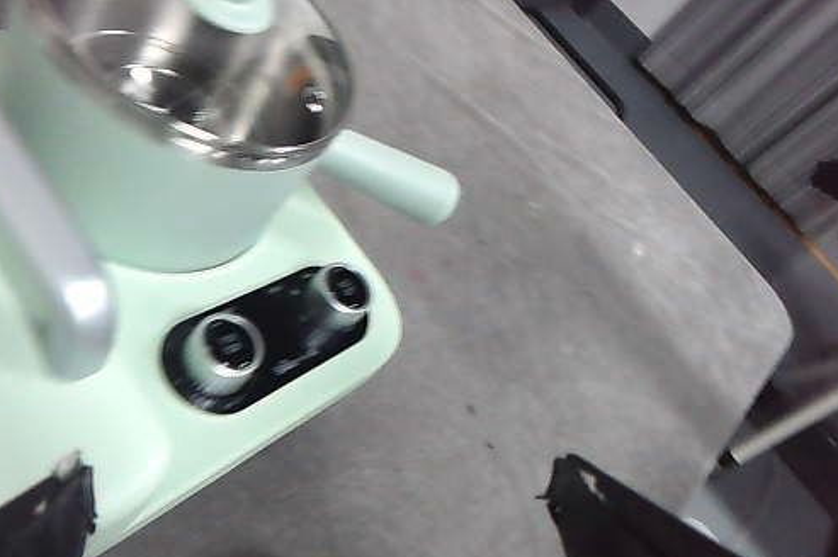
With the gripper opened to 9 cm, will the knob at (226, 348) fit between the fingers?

yes

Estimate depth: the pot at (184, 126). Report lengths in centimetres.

30.3

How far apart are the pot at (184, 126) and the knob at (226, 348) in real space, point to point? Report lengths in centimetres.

10.0

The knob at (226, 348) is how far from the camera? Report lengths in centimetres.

34.5

